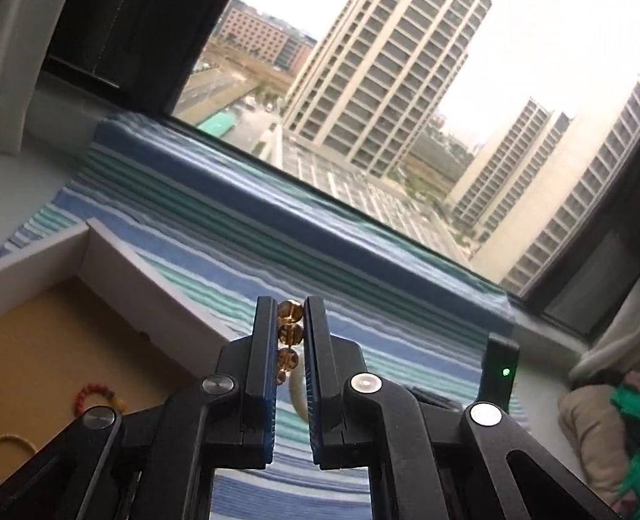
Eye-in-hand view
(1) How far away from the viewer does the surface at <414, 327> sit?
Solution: That's 938 millimetres.
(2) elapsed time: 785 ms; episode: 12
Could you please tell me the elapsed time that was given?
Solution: 785 ms
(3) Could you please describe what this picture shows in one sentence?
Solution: A black gripper is at a string of shiny amber-coloured beads above a striped cloth by a window, with an open box to the left and tall buildings outside.
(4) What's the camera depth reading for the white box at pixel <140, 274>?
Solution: The depth is 451 millimetres.
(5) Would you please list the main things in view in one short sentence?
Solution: In view are a gripper, beaded jewellery, an open box, a striped cloth and a window with buildings outside.
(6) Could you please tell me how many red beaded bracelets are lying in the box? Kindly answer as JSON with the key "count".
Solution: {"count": 1}
